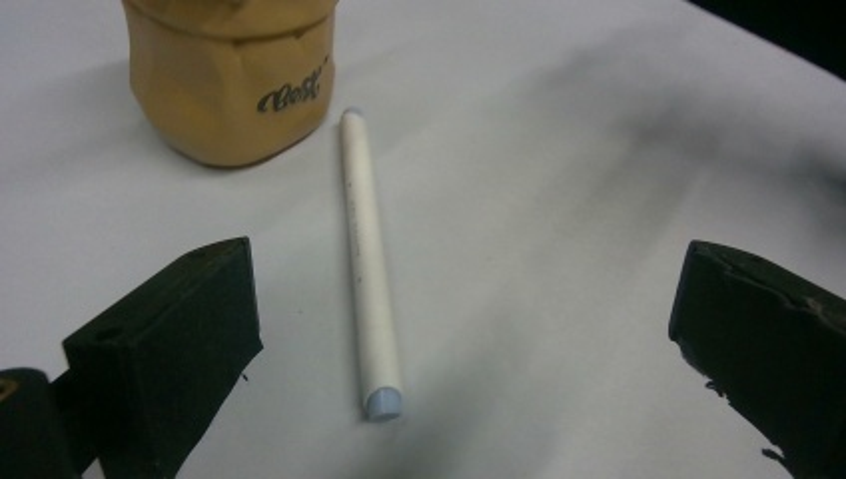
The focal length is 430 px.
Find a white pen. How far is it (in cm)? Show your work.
Pixel: (374, 316)
Edges: (351, 266), (383, 262)
Span in the image = √((383 − 351)² + (266 − 262)²) = 32 px
Physical span ≈ 1.2 cm
Distance from the camera = focal length × physical span / span in the image = 430 × 1.2 / 32 = 16.1 cm
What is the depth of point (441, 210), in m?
0.200
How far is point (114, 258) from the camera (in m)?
0.152
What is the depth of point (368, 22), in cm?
28.5
